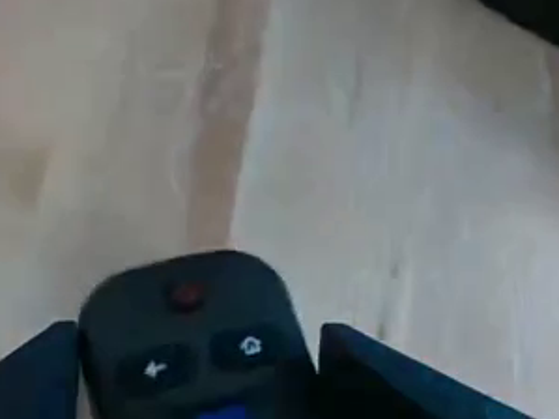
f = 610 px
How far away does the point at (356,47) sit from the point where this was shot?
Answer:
It's 18.1 centimetres away.
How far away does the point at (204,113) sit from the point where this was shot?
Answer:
It's 15.8 centimetres away.
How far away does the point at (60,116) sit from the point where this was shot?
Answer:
It's 14.8 centimetres away.
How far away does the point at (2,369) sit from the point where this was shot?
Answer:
It's 7.8 centimetres away.
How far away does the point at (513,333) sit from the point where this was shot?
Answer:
It's 15.3 centimetres away.
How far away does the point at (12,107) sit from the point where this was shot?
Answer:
It's 14.5 centimetres away.
